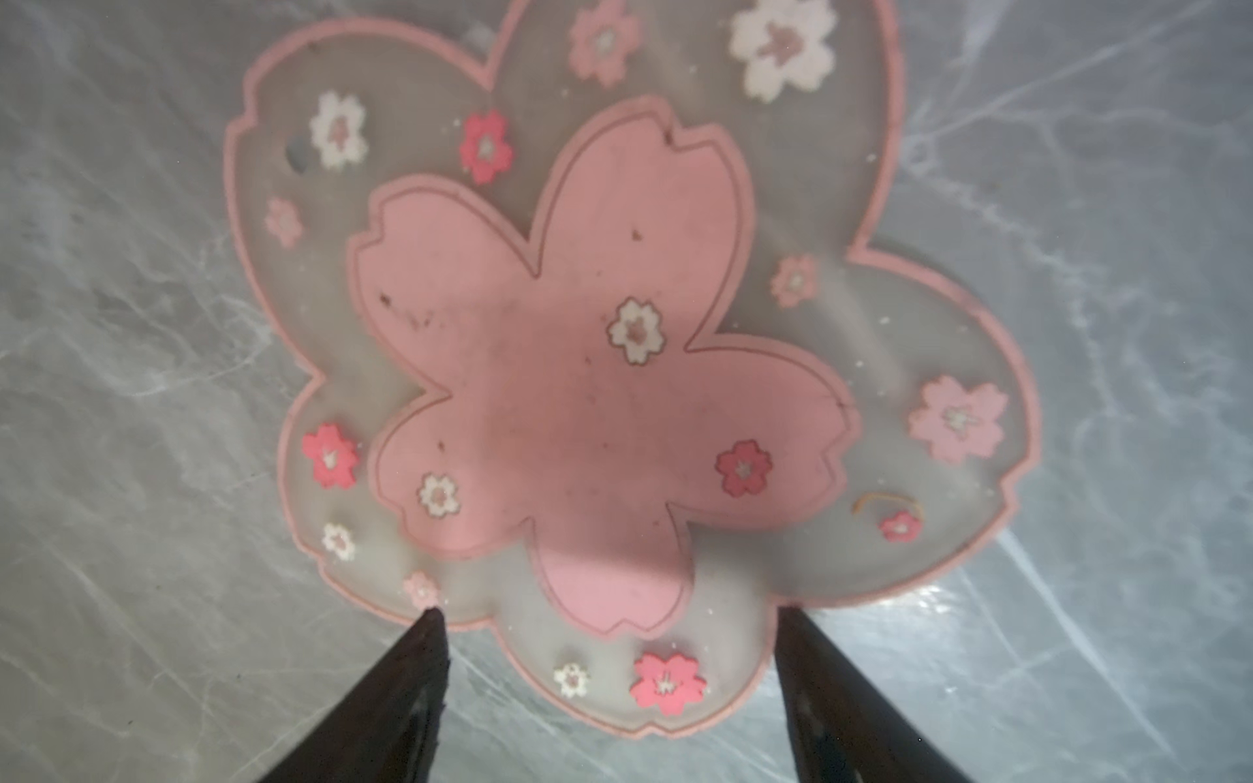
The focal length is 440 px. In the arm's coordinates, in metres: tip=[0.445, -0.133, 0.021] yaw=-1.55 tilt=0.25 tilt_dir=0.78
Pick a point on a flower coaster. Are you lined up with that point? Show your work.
Flower coaster: pixel (650, 414)
Spot straight below the gripper: (613, 606)
Offset right in the image ≈ 0.008 m
Offset up in the image ≈ 0.046 m
Image right, in the arm's axes = (cos(yaw), sin(yaw)) = (cos(-1.55), sin(-1.55)) = (0.021, -1.000)
Image up, in the arm's axes = (-sin(yaw), cos(yaw)) = (1.000, 0.021)
Move = offset right × image right + offset up × image up = 0.008 × (0.021, -1.000) + 0.046 × (1.000, 0.021) = (0.046, -0.007) m
Target = tip + move = (0.445, -0.133) + (0.046, -0.007) = (0.491, -0.140) m
Distance to move = √(0.046² + (-0.007)²) = 0.047 m
Lined up (within 0.02 m)? 0.047 ≥ 0.02, so no
